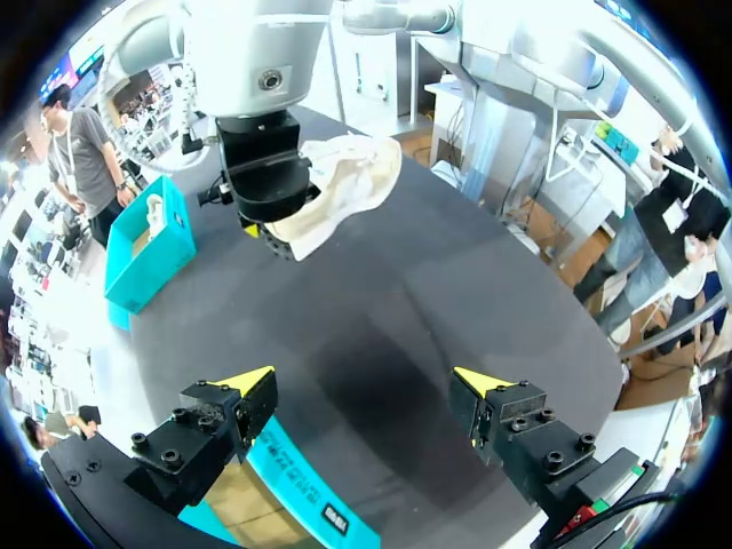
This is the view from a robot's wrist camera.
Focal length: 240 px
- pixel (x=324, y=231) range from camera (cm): 35.1
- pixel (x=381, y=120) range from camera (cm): 198.7
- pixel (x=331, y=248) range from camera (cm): 51.1
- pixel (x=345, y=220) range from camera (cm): 54.3
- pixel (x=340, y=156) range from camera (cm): 30.2
